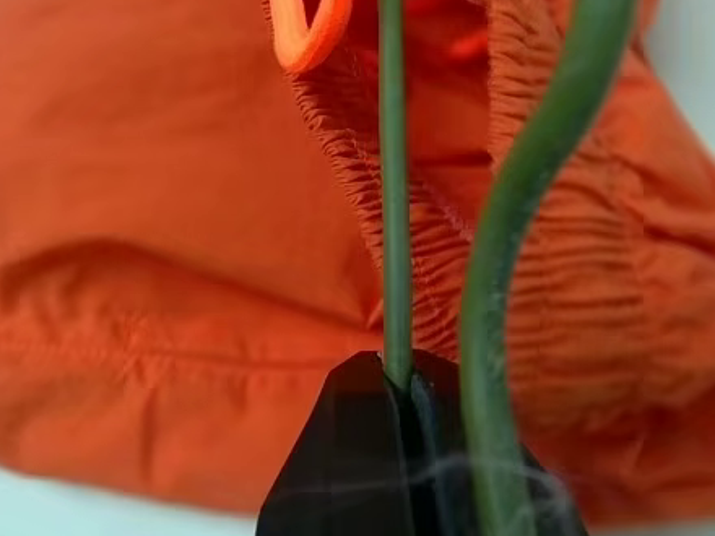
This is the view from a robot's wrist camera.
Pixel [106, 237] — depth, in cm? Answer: 14.4
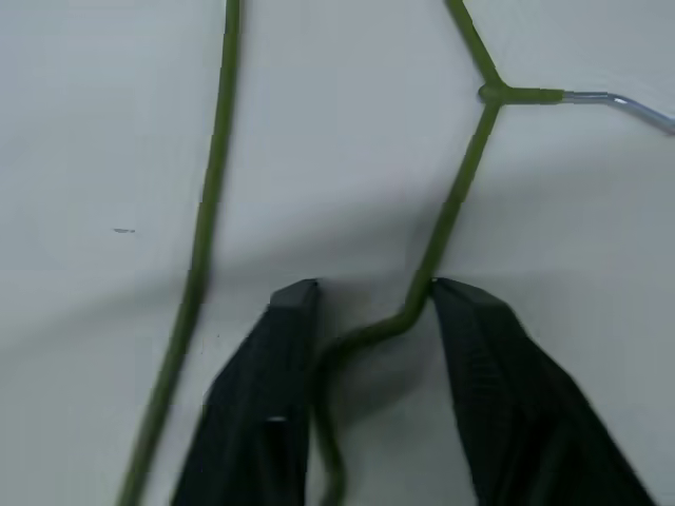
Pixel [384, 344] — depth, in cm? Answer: 9.9
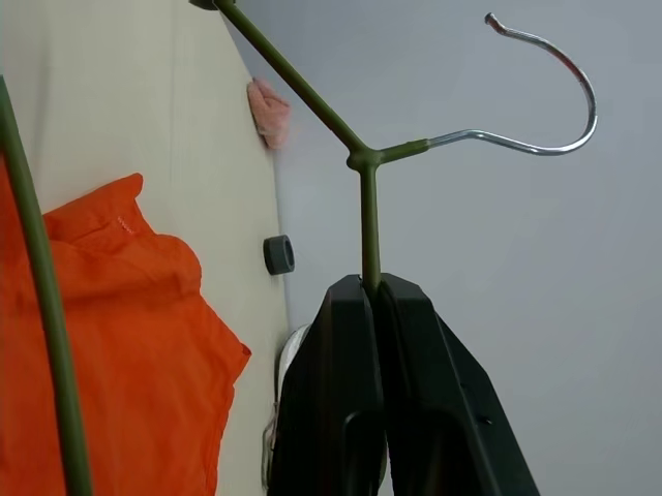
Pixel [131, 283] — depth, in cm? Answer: 26.2
